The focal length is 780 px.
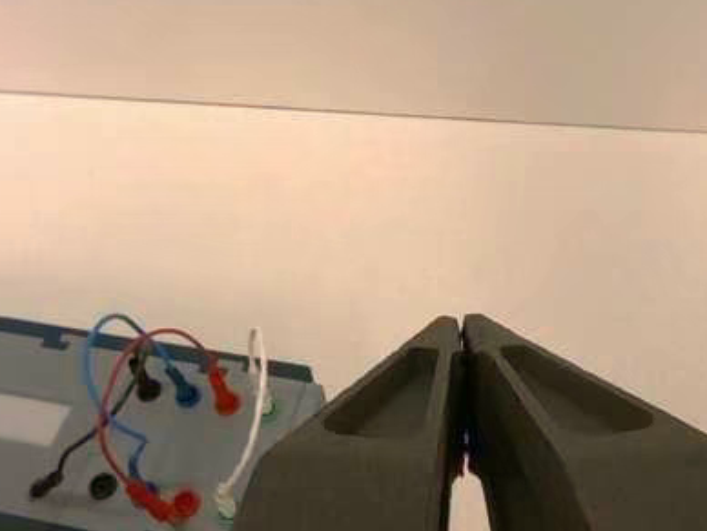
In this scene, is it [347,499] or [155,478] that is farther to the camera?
[155,478]

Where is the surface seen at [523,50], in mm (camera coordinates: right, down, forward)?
(137, -173, 602)

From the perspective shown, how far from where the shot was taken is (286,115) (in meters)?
0.693

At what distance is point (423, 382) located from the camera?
109 mm

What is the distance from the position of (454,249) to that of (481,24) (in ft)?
0.592

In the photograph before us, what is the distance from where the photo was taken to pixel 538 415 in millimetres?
93

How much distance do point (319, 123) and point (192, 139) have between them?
0.367ft

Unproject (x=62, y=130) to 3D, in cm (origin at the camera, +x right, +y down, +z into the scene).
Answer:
(-25.8, -12.2, 71.1)

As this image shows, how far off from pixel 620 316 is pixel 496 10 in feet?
0.826

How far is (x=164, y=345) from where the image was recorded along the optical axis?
1.507ft

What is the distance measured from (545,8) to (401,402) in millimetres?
536

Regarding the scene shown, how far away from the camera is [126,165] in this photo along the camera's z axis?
26.43 inches

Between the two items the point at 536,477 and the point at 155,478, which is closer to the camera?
the point at 536,477

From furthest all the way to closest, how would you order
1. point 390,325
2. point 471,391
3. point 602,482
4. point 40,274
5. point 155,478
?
point 40,274 > point 390,325 > point 155,478 > point 471,391 > point 602,482

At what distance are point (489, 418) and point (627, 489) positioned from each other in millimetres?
40

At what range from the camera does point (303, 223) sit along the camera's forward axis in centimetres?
60.4

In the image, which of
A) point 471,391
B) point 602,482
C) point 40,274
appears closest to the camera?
point 602,482

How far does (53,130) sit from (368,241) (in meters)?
0.326

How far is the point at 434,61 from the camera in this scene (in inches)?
24.64

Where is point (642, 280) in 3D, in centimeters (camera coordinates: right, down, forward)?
(20.6, 1.0, 53.6)

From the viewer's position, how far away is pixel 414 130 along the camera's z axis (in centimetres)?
66.2

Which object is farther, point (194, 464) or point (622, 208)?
point (622, 208)

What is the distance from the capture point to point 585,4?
563 mm
